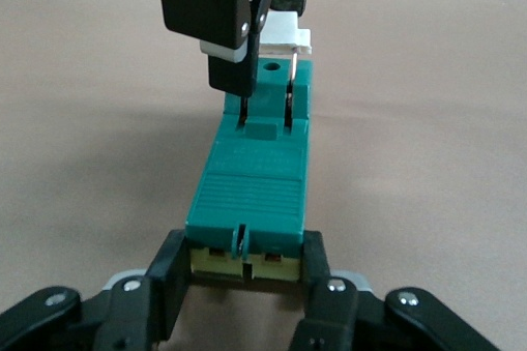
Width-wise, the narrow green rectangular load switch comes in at 1.6 inches.
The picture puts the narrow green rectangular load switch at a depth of 5.7 inches.
